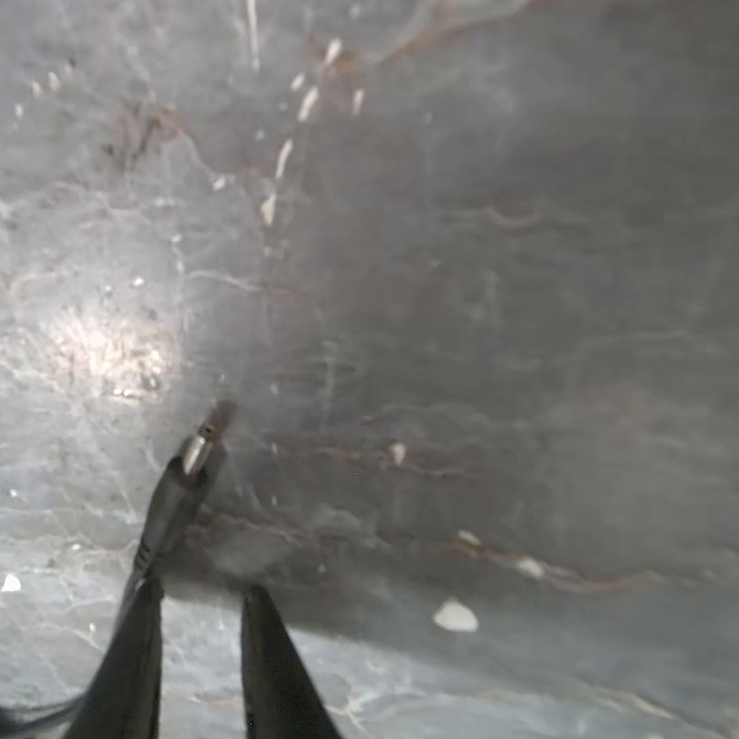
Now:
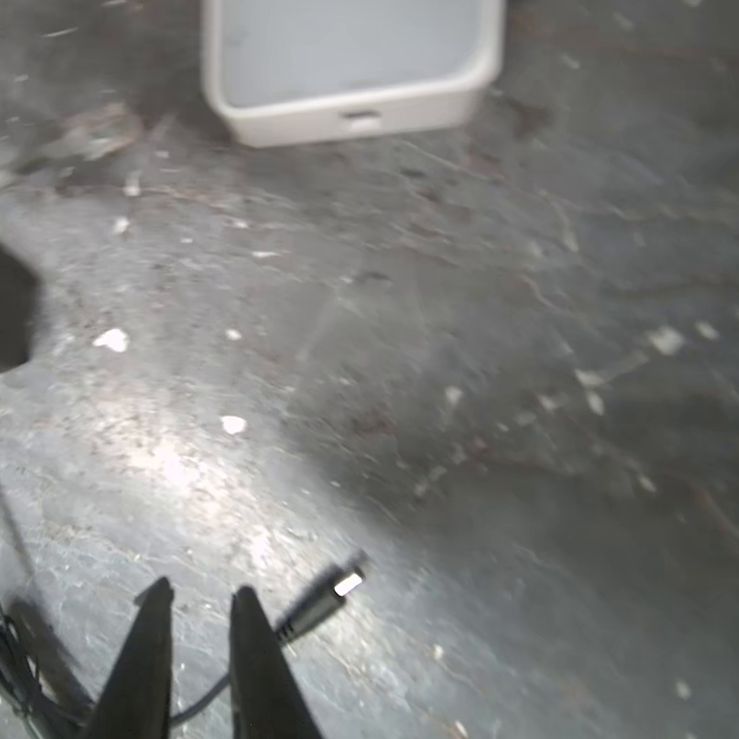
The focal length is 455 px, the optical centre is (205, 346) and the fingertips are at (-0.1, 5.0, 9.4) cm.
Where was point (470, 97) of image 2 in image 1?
out of view
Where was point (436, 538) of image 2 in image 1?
[328, 282]
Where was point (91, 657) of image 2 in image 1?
out of view
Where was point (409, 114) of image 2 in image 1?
out of view
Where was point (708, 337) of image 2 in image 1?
out of view
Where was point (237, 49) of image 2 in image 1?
out of view
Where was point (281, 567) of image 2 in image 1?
[133, 450]
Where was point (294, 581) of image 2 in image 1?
[157, 457]
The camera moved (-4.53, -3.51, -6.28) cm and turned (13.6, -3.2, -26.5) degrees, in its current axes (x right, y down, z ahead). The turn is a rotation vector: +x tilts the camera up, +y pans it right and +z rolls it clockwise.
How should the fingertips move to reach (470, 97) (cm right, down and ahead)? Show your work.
Same point in image 1: out of view, so can't triangulate
Depth ≈ 11.0 cm
Right of the camera ≈ 6.4 cm
Down from the camera ≈ -5.7 cm
From the fingertips = (right, down, depth) − fingertips = (6.4, -5.7, 11.0) − (-0.1, 5.0, 9.4) = (6.5, -10.7, 1.6) cm
Between the fingers? no
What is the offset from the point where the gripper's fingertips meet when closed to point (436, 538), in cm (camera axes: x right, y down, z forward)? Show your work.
Same point in image 1: (328, 282)
Lens distortion: small
Without the rotation = (328, 282) rotated by (-13.6, 3.2, 26.5) degrees = (347, 456)
Shift in x = 347 − 436 = -89 px
Pixels from centre = 347 − 205 = 142 px
Depth = (focal length × move right − pixels from centre × move ahead) ÷ shift = (455 × (-4.53) − 142 × (-6.28)) ÷ (-89) = (-2061.15 − (-891.76)) ÷ (-89) = -1169.39 ÷ (-89) = 13.1 cm
Right of the camera ≈ 6.7 cm
Down from the camera ≈ 5.2 cm
From the fingertips = (right, down, depth) − fingertips = (6.7, 5.2, 13.1) − (-0.1, 5.0, 9.4) = (6.8, 0.2, 3.7) cm
Between the fingers? no
